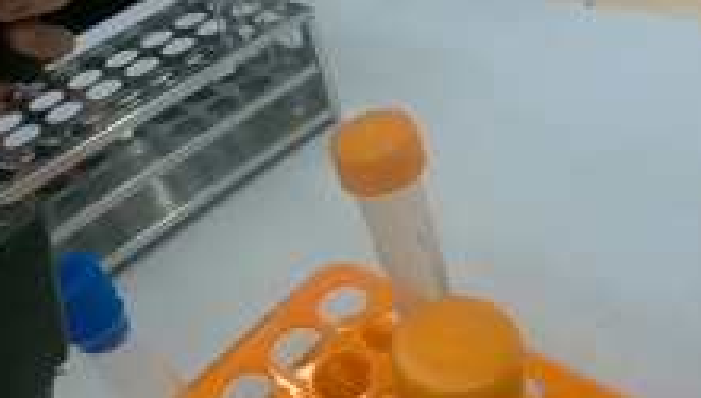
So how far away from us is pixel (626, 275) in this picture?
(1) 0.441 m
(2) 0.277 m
(2)
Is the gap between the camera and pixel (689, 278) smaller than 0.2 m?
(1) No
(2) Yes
(1)
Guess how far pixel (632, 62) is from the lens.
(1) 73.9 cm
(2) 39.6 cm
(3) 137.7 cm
(2)
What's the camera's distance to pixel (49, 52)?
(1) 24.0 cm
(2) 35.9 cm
(2)
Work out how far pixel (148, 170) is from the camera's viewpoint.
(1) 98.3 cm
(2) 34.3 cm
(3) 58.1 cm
(2)
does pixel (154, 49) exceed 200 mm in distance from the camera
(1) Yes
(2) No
(1)
